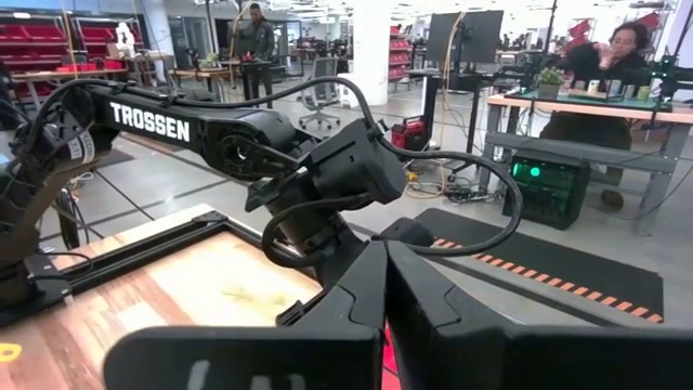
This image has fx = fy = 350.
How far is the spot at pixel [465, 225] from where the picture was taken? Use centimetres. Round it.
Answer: 261 centimetres
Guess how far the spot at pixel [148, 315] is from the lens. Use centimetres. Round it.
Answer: 57 centimetres
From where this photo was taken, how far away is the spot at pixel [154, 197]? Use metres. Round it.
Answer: 3.06 metres
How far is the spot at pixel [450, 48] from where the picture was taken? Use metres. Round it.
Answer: 3.10 metres
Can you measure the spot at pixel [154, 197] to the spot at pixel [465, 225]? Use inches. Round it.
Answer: 103 inches
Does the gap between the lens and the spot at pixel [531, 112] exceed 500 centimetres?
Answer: No
